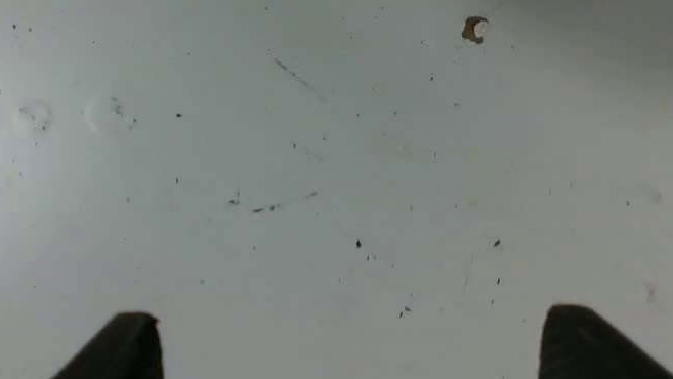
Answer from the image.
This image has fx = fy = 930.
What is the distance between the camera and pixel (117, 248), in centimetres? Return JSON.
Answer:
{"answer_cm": 31.7}
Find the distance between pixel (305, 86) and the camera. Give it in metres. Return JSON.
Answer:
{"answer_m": 0.324}
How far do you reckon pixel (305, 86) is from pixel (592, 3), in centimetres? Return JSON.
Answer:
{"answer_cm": 10.5}
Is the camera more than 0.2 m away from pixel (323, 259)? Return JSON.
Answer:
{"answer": true}
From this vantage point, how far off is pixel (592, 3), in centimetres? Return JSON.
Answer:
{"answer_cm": 32.5}
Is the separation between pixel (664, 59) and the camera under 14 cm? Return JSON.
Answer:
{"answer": false}
